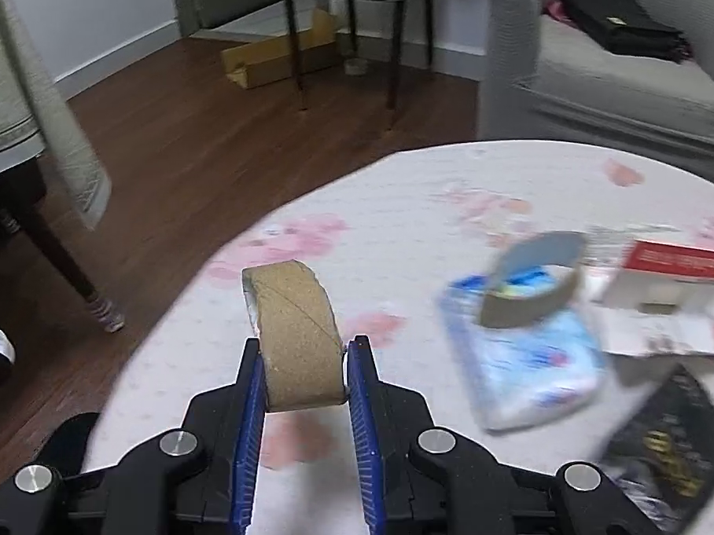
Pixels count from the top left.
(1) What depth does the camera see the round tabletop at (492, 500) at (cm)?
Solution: Roughly 6.2 cm.
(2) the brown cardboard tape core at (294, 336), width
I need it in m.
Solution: I'd put it at 0.019 m.
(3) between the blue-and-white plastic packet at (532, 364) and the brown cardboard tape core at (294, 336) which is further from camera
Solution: The blue-and-white plastic packet is the farther one.
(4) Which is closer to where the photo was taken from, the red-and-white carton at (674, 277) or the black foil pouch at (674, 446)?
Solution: It looks like the black foil pouch is nearer.
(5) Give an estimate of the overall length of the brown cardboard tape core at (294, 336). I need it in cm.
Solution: It's about 3.9 cm long.
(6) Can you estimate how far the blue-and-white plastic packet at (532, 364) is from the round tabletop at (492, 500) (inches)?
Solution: Roughly 4.9 in in a straight line.
